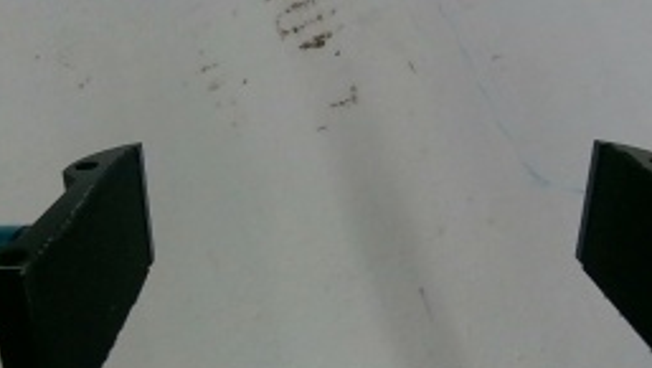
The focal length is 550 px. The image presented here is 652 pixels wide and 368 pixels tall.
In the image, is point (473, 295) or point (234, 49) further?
point (234, 49)

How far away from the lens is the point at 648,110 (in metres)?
0.25

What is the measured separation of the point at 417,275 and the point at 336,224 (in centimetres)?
4.1

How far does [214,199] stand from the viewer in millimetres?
257

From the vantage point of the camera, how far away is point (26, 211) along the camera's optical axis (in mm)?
264

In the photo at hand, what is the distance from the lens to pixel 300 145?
258 mm

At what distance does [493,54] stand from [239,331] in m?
0.17

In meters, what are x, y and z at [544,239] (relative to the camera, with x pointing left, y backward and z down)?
(-0.094, -0.243, 0.024)

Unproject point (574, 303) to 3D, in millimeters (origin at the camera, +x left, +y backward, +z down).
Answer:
(-103, -238, 49)

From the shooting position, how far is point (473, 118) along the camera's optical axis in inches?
10.01

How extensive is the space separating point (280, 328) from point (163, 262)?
0.06 metres

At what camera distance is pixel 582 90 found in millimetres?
253

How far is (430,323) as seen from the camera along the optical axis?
241 millimetres

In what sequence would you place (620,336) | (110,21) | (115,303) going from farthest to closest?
(110,21), (620,336), (115,303)

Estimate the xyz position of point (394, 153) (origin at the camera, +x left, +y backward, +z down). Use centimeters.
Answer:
(-3.1, -25.4, -1.4)

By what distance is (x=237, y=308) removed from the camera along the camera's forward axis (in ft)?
0.81

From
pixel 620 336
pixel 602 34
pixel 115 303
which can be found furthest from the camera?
pixel 602 34

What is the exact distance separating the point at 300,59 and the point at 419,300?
0.408 ft

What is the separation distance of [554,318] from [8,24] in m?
0.30

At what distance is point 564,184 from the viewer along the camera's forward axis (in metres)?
0.25

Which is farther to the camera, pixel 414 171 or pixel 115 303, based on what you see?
pixel 414 171

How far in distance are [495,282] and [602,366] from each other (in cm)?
5.1
